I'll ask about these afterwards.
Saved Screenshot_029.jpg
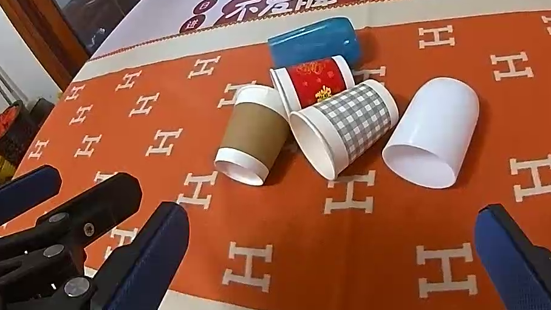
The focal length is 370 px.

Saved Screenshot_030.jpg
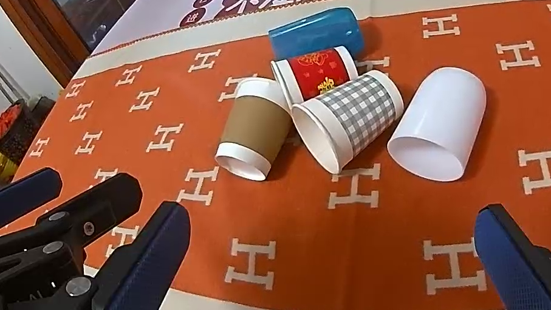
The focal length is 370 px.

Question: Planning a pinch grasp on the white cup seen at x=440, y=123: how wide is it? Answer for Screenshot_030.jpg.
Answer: The true width of the white cup seen at x=440, y=123 is 6.5 centimeters.

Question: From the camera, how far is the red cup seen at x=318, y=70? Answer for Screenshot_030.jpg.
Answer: From where the picture was taken, the red cup seen at x=318, y=70 is about 37.3 centimeters away.

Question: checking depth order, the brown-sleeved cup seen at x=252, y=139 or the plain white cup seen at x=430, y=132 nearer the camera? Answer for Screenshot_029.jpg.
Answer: In the depth comparison of the brown-sleeved cup seen at x=252, y=139 and the plain white cup seen at x=430, y=132, the closer one is the plain white cup.

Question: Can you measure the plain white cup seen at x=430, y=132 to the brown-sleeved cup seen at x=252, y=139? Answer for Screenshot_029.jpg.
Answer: The distance of the plain white cup seen at x=430, y=132 from the brown-sleeved cup seen at x=252, y=139 is about 16.7 centimeters.

